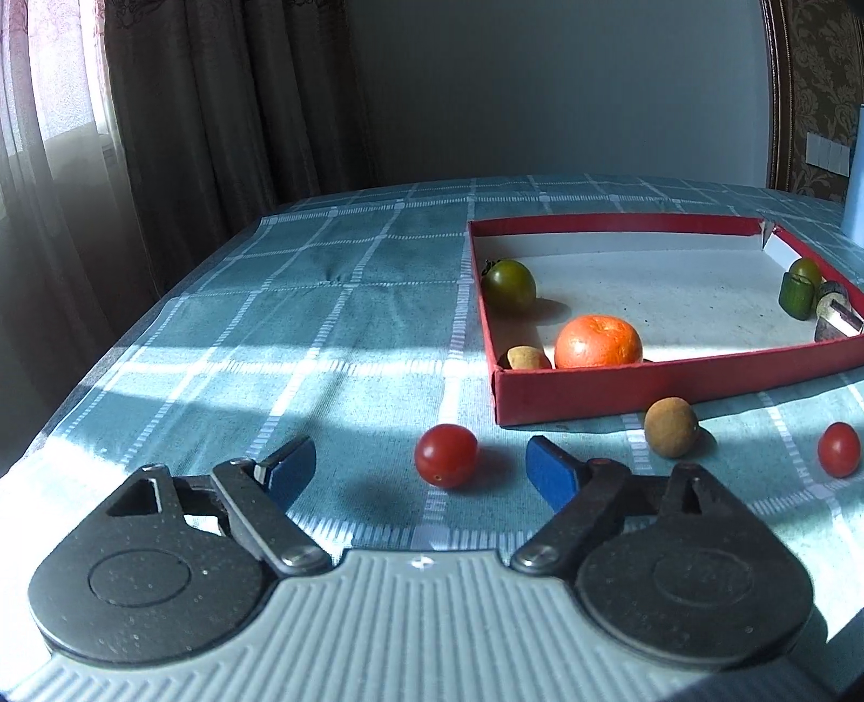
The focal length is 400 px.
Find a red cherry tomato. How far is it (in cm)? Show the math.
Position in the image: (446, 463)
Edges: (435, 486), (458, 425)
Size in pixels = sqrt((458 - 435)^2 + (486 - 425)^2) = 65 px
True size ≈ 2.6 cm
Distance from the camera = focal length * true size / size in pixels = 400 * 2.6 / 65 = 16.0 cm
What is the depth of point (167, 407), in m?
0.217
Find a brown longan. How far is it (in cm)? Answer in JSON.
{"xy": [671, 427], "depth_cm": 13.9}
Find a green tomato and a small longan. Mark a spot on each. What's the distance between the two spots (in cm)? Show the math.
Green tomato: at (509, 285), depth ≈ 23.2 cm
Small longan: at (524, 358), depth ≈ 17.4 cm
Offset in the image plane ≈ 4.1 cm
Depth offset = 23.2 - 17.4 = 5.8 cm
Total distance = sqrt(offset in the image plane^2 + depth offset^2) = sqrt(4.1^2 + 5.8^2) = 7.1 cm
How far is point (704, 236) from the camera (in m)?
0.294
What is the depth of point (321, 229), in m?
0.461
